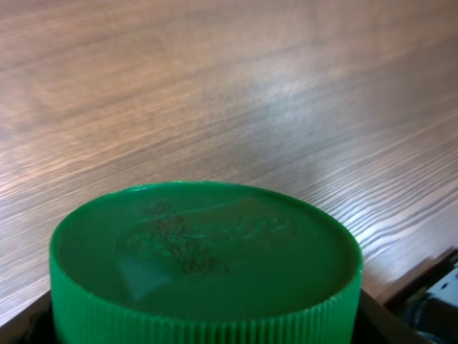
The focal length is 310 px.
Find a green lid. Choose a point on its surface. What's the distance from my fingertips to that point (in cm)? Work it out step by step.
Where the fingertips would meet: pixel (202, 282), depth ≈ 9.5 cm
Green lid: pixel (200, 262), depth ≈ 7.0 cm
Forward = object depth - fingertip depth = 7.0 - 9.5 = -2.5 cm
Right of the fingertips ≈ 0.0 cm
Down from the fingertips ≈ -1.4 cm
Distance = √(forward² + right² + down²) = √((-2.5)² + 0.0² + (-1.4)²) = 2.9 cm
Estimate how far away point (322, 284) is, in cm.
6.3
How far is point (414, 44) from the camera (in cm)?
46.2
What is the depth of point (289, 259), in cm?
7.1
